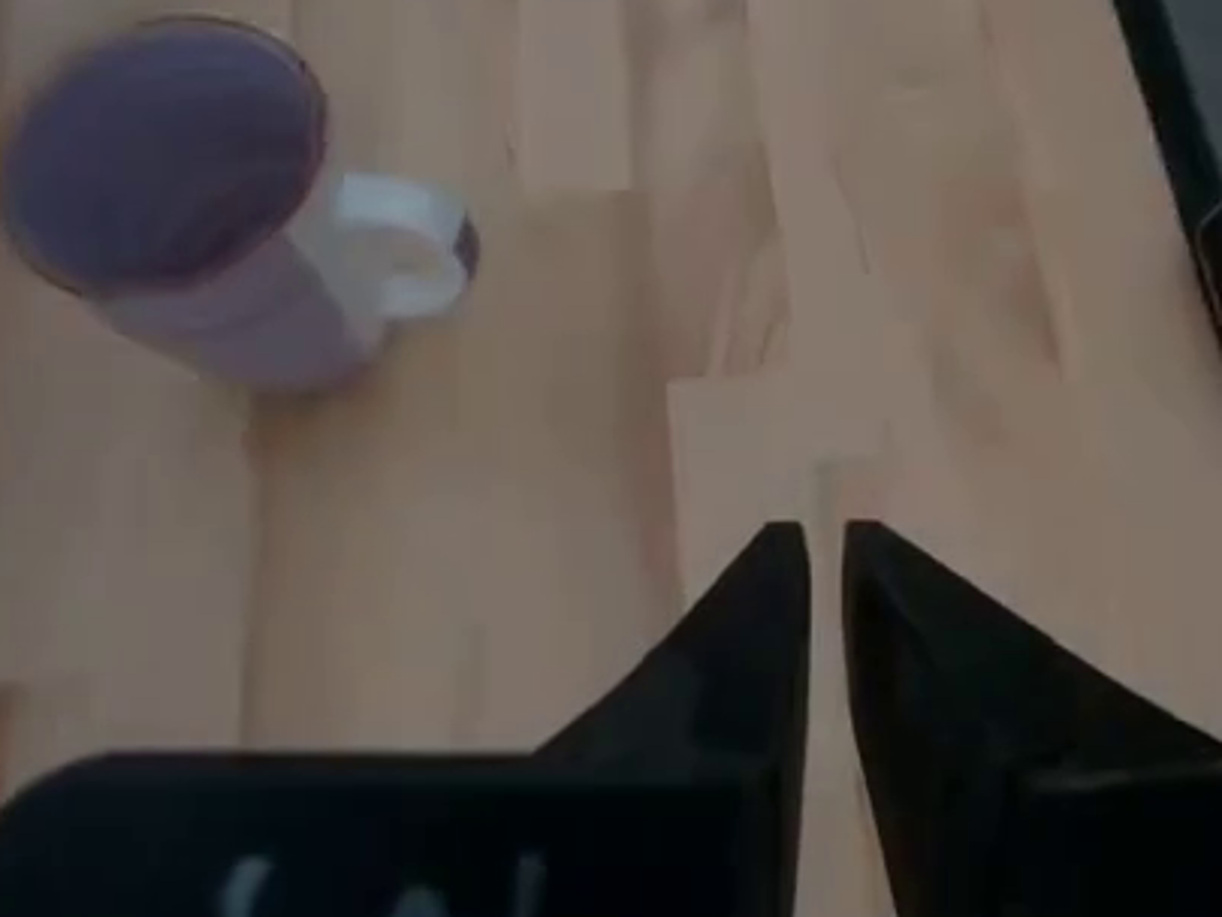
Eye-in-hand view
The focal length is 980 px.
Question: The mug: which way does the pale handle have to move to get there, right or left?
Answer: Left.

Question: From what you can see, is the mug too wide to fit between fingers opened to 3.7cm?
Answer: Yes.

